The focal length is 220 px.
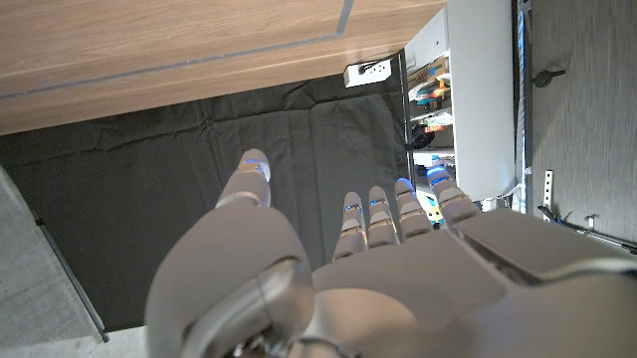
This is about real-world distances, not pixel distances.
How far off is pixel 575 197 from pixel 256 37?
2028 mm

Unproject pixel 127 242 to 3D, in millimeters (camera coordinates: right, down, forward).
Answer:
(-820, 206, 944)

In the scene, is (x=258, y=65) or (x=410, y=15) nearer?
(x=410, y=15)

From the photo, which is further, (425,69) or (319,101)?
(425,69)

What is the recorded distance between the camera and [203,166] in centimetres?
87.9

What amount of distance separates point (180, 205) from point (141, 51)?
0.64 metres

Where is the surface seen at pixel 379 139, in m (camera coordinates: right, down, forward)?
(0.238, -0.182, 0.873)

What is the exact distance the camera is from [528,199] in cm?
168.4

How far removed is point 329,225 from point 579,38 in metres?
1.72

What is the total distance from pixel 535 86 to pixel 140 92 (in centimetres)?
219.6

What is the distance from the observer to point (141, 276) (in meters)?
0.99

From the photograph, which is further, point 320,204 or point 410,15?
point 320,204

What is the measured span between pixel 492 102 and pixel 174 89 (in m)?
1.74

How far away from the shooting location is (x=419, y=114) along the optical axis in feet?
5.90

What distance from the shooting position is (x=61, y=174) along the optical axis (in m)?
0.84

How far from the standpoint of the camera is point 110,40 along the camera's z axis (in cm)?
36.0

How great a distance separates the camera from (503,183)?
5.100 feet

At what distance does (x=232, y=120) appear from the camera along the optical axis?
0.84m

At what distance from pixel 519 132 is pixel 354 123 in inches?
58.57

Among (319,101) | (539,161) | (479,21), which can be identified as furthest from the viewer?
(539,161)

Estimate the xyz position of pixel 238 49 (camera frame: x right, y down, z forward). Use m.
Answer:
(-0.173, -0.276, 0.471)

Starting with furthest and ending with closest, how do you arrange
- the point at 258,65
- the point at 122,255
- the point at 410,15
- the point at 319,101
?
the point at 122,255 → the point at 319,101 → the point at 258,65 → the point at 410,15

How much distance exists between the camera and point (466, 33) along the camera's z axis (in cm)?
132.7
